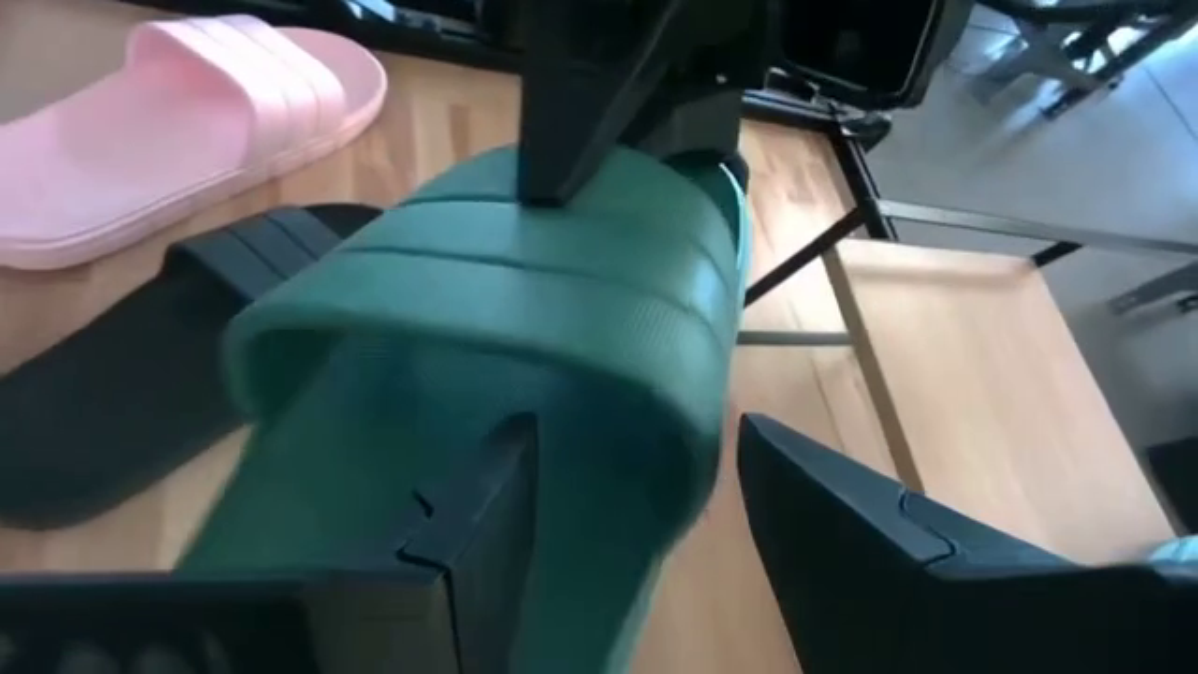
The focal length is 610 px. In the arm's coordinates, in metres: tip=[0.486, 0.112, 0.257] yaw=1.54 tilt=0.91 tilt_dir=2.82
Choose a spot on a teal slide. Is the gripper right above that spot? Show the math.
Teal slide: pixel (489, 309)
Where the gripper would land: (655, 442)
Gap right in the image ≈ -0.033 m
Gap up in the image ≈ 0.018 m
Image right, in the arm's axes = (cos(yaw), sin(yaw)) = (cos(1.54), sin(1.54)) = (0.031, 1.000)
Image up, in the arm's axes = (-sin(yaw), cos(yaw)) = (-1.000, 0.031)
Move = gap right × image right + gap up × image up = -0.033 × (0.031, 1.000) + 0.018 × (-1.000, 0.031) = (-0.019, -0.032) m
New position = tip + move = (0.486, 0.112) + (-0.019, -0.032) = (0.467, 0.080) m
Length of the move = √((-0.019)² + (-0.032)²) = 0.037 m
Lined up (within 0.02 m)? 0.037 ≥ 0.02, so no
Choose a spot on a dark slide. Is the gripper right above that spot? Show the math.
Dark slide: pixel (115, 403)
Where the gripper would land: (655, 442)
Gap right in the image ≈ -0.167 m
Gap up in the image ≈ 0.072 m
Image right, in the arm's axes = (cos(yaw), sin(yaw)) = (cos(1.54), sin(1.54)) = (0.031, 1.000)
Image up, in the arm's axes = (-sin(yaw), cos(yaw)) = (-1.000, 0.031)
Move = gap right × image right + gap up × image up = -0.167 × (0.031, 1.000) + 0.072 × (-1.000, 0.031) = (-0.077, -0.165) m
New position = tip + move = (0.486, 0.112) + (-0.077, -0.165) = (0.409, -0.053) m
Length of the move = √((-0.077)² + (-0.165)²) = 0.182 m
Lined up (within 0.02 m)? 0.182 ≥ 0.02, so no
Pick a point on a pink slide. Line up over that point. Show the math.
Pink slide: pixel (206, 141)
Where the gripper would land: (655, 442)
Gap right in the image ≈ -0.183 m
Gap up in the image ≈ 0.255 m
Image right, in the arm's axes = (cos(yaw), sin(yaw)) = (cos(1.54), sin(1.54)) = (0.031, 1.000)
Image up, in the arm's axes = (-sin(yaw), cos(yaw)) = (-1.000, 0.031)
Move = gap right × image right + gap up × image up = -0.183 × (0.031, 1.000) + 0.255 × (-1.000, 0.031) = (-0.261, -0.175) m
New position = tip + move = (0.486, 0.112) + (-0.261, -0.175) = (0.225, -0.063) m
Length of the move = √((-0.261)² + (-0.175)²) = 0.314 m
Lined up before moving (within 0.02 m)? 0.314 ≥ 0.02, so no
